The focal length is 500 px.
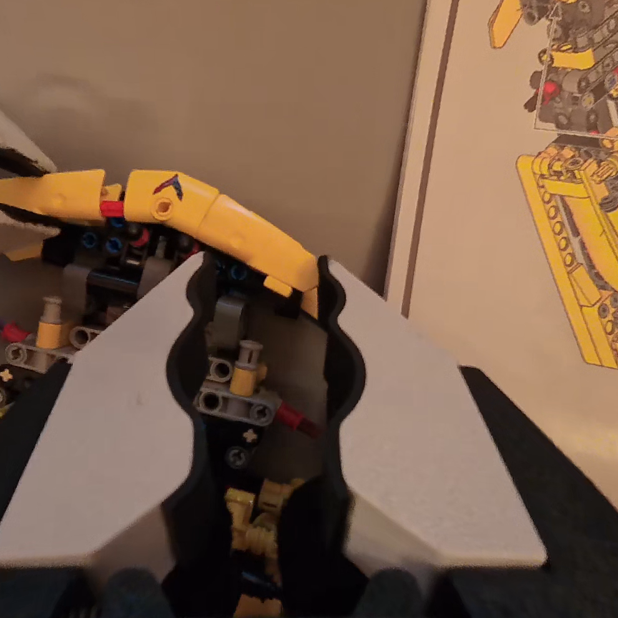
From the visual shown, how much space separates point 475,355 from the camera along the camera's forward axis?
0.507 feet

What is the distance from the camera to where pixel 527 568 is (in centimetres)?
6.4

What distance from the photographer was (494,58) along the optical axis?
0.164m

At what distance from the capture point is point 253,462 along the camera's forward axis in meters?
0.178

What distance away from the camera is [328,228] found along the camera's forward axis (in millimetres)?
173

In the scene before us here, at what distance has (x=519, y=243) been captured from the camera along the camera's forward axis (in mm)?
160
